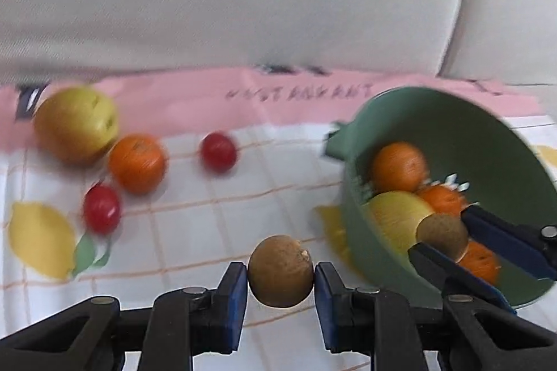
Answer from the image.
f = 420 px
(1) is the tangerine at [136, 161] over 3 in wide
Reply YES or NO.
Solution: NO
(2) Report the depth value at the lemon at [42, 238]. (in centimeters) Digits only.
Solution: 25.0
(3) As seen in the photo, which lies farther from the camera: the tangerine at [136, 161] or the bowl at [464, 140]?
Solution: bowl
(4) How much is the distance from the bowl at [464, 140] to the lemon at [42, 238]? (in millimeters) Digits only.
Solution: 355
